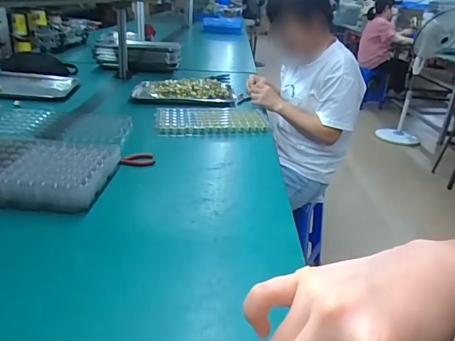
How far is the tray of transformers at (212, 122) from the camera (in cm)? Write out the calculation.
Edges: (154, 121), (268, 121)
True span ≈ 34.8 cm
Apparent span = 268 - 154 = 114 px
Focal length ≈ 400 px
Distance = focal length × true span / apparent span = 400 × 34.8 / 114 = 122.1 cm
